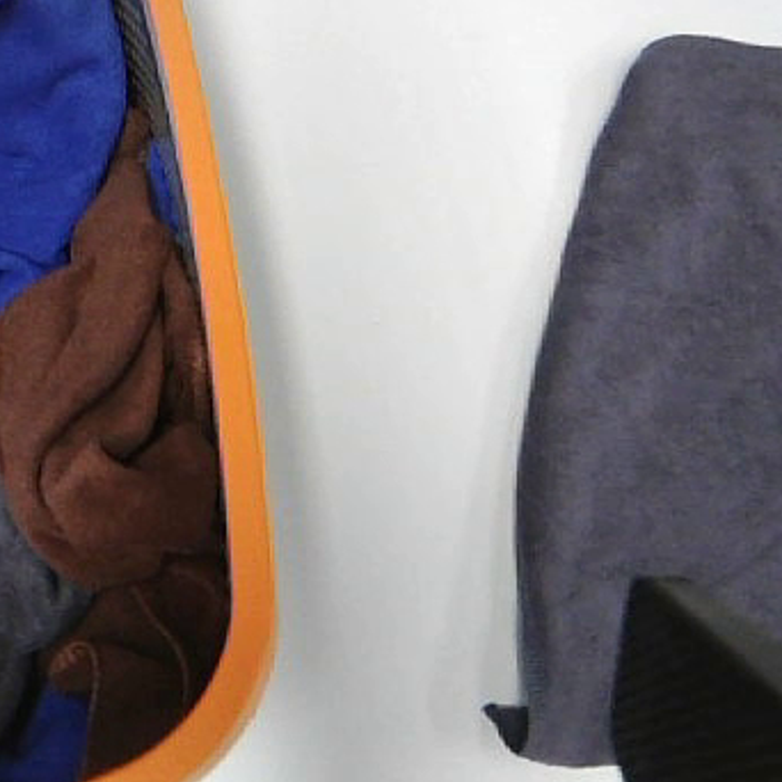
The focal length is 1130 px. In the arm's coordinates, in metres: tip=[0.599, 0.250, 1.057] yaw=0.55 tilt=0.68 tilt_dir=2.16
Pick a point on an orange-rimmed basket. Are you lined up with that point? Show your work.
Orange-rimmed basket: at (236, 442)
Where the gripper would land if it went straight down: (267, 704)
Gap right in the picture ≈ -0.008 m
Gap up in the picture ≈ 0.060 m
Picture right, in the arm's axes = (cos(yaw), sin(yaw)) = (cos(0.55), sin(0.55)) = (0.853, 0.523)
Picture up, in the arm's axes = (-sin(yaw), cos(yaw)) = (-0.523, 0.853)
Move = gap right × picture right + gap up × picture up = -0.008 × (0.853, 0.523) + 0.060 × (-0.523, 0.853) = (-0.038, 0.047) m
New position = tip + move = (0.599, 0.250) + (-0.038, 0.047) = (0.561, 0.297) m
Distance to move = √((-0.038)² + 0.047²) = 0.060 m
Lined up (within 0.02 m)? 0.060 ≥ 0.02, so no
